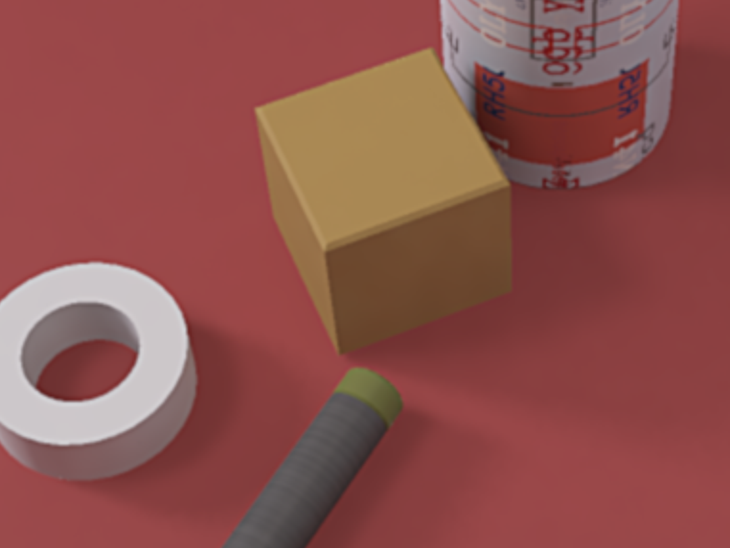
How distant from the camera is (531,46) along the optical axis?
21.28 inches

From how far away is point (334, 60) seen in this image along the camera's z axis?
62.9 cm

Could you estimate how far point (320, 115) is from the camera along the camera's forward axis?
1.803 ft

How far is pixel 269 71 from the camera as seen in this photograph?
2.061 ft

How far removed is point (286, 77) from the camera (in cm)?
62.6

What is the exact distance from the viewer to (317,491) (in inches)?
20.73

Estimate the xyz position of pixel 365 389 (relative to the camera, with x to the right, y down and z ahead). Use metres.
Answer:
(0.000, 0.030, 0.540)

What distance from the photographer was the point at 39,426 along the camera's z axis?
0.539 meters

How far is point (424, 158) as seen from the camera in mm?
539

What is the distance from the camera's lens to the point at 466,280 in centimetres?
56.2
